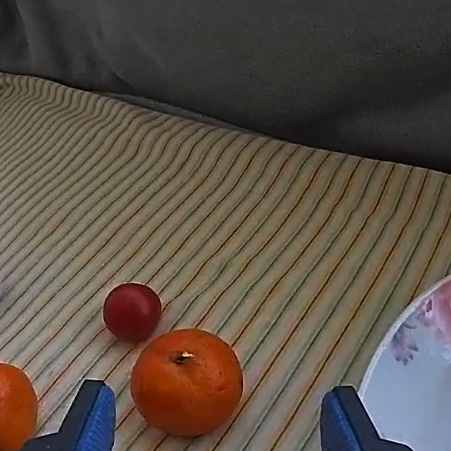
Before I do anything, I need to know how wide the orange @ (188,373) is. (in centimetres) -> 4.0
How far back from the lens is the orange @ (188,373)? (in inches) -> 6.8
